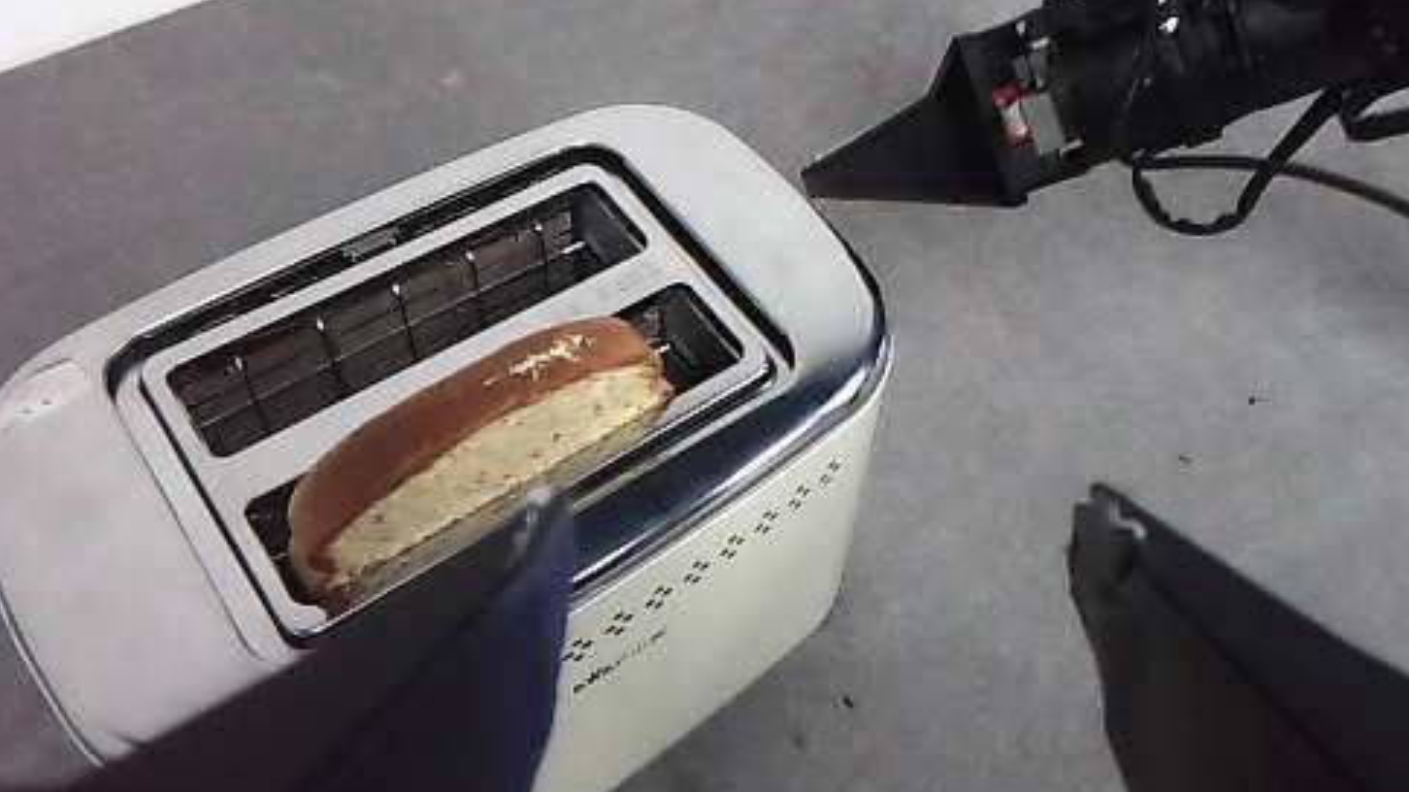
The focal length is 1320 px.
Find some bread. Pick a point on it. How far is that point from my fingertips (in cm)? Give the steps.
Where the fingertips would meet: pixel (839, 584), depth ≈ 12.3 cm
Bread: pixel (435, 470), depth ≈ 31.4 cm
Forward = object depth - fingertip depth = 31.4 - 12.3 = 19.1 cm
Right of the fingertips ≈ -9.4 cm
Down from the fingertips ≈ 1.9 cm
Total distance = √(forward² + right² + down²) = √(19.1² + (-9.4)² + 1.9²) = 21.4 cm
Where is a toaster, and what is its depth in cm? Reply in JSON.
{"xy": [138, 461], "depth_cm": 35.6}
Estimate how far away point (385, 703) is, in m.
0.09
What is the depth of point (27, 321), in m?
0.60
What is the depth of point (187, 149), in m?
0.67
